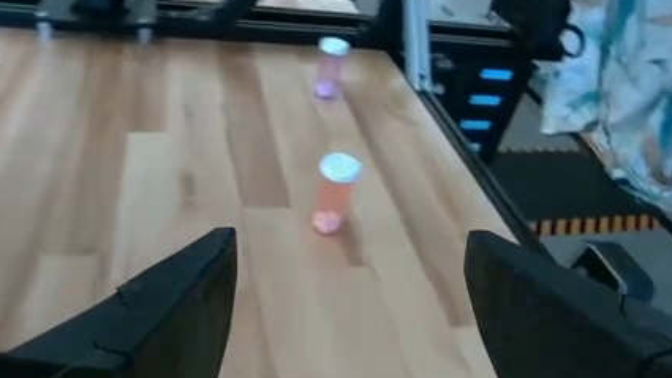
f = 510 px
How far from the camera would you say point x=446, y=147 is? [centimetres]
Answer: Approximately 52.7 centimetres.
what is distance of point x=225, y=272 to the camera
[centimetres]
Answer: I'd estimate 9.3 centimetres.
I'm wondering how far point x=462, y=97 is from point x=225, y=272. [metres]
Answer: Straight line: 0.708 metres.
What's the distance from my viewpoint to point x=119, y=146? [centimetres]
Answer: About 43.1 centimetres.
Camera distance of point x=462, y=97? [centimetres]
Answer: Estimated at 75.3 centimetres.
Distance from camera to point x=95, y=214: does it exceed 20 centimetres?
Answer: Yes
